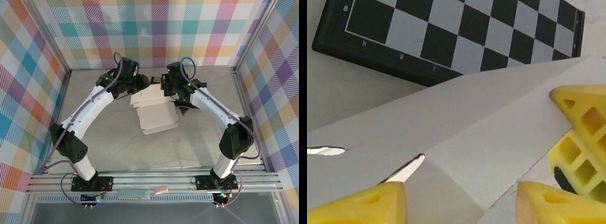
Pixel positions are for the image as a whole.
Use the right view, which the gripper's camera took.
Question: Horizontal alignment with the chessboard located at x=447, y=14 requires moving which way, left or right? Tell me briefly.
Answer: Left, I think.

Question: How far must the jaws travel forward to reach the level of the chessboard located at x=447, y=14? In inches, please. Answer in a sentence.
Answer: That'd be 11.6 inches.

